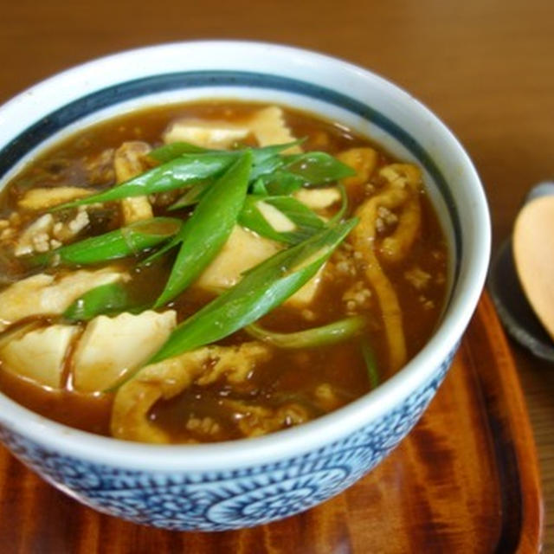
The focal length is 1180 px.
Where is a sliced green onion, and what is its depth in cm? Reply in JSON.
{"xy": [254, 293], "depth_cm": 33.2}
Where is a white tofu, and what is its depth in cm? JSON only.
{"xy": [246, 260], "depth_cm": 35.4}
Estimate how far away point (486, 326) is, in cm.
38.9
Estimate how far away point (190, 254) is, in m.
0.348
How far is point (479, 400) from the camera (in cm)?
37.5
